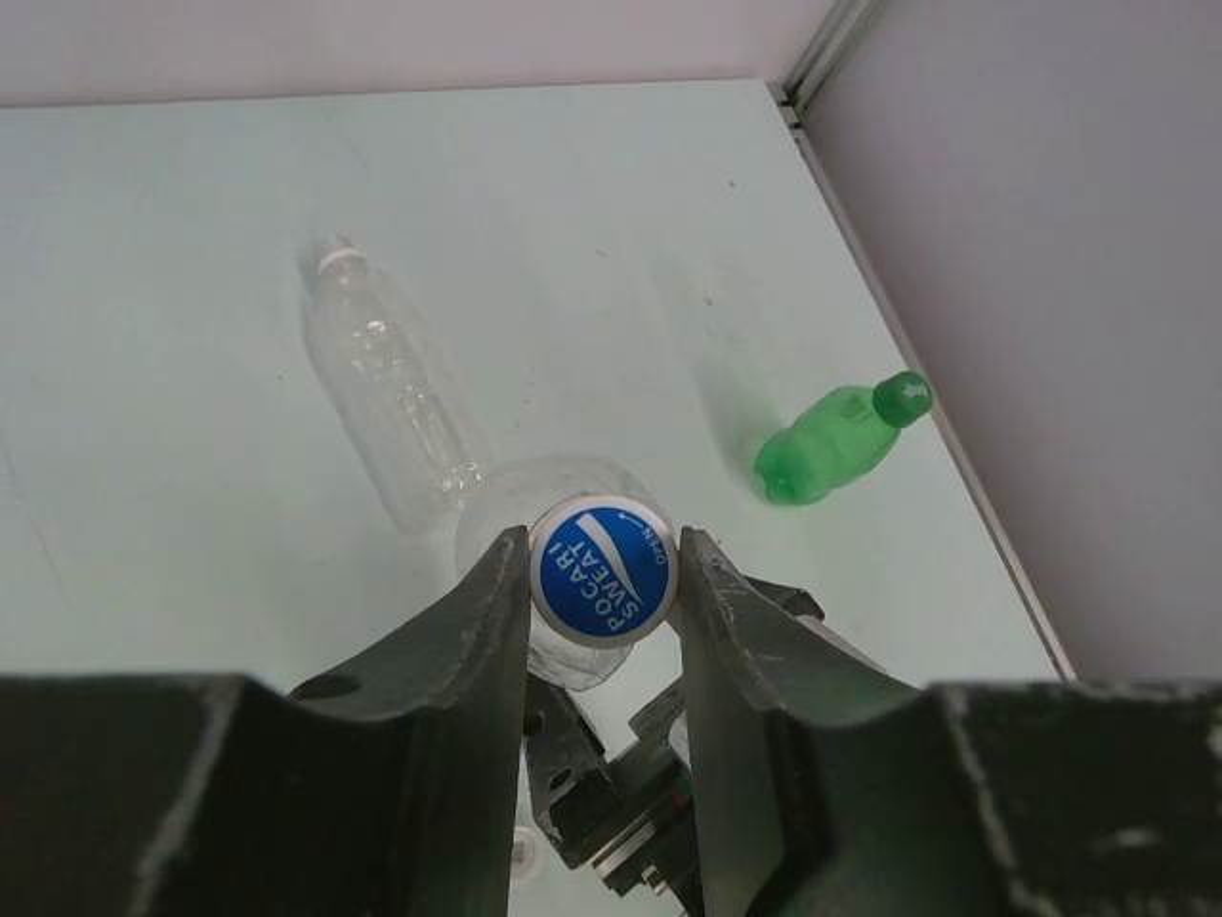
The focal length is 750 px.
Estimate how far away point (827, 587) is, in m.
0.572
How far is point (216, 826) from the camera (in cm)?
3.1
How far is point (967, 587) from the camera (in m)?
0.614
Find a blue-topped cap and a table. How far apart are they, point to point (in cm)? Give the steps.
Blue-topped cap: pixel (600, 566), depth ≈ 13.0 cm
Table: pixel (191, 191), depth ≈ 52.3 cm
Gap in the image plane ≈ 36.5 cm
Depth gap = 52.3 - 13.0 = 39.3 cm
Straight-line distance = √(gap in the image plane² + depth gap²) = √(36.5² + 39.3²) = 53.6 cm
